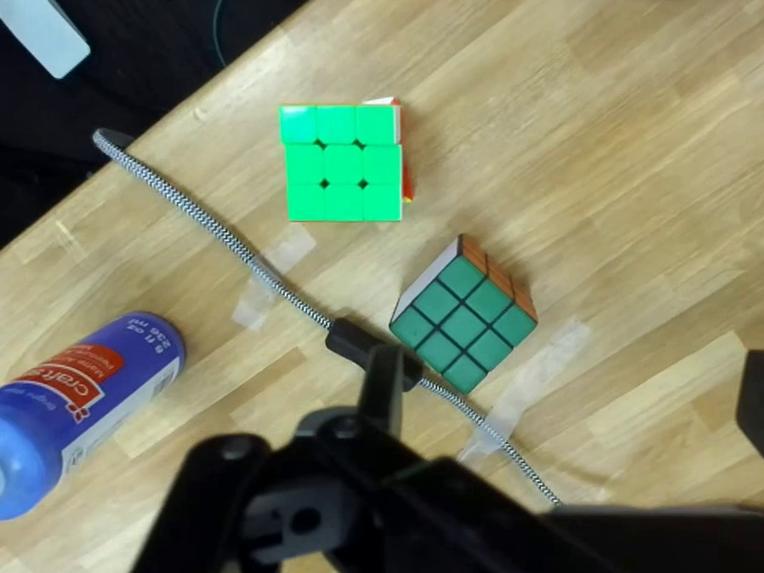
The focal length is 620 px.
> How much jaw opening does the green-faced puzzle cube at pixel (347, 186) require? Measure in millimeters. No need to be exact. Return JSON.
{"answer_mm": 55}
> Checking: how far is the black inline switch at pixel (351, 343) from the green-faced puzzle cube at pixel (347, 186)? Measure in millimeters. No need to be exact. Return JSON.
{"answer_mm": 100}
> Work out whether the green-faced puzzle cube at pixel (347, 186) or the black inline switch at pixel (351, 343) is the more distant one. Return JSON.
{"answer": "black inline switch"}
